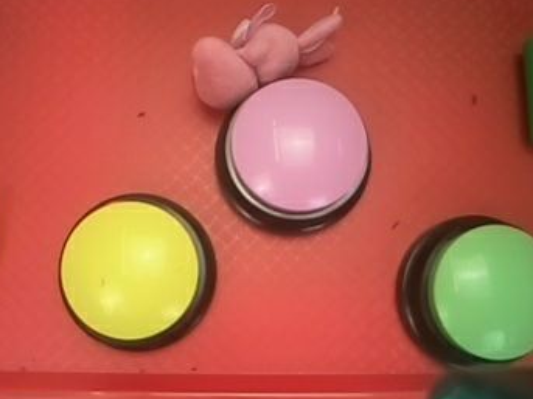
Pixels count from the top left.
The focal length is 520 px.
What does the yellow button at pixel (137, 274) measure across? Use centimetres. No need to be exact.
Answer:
7 cm.
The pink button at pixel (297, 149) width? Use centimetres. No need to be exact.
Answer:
7 cm.
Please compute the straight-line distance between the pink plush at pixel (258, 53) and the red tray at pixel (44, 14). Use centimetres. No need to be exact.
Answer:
14 cm.
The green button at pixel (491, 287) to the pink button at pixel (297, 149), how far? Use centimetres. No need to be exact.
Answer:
12 cm.
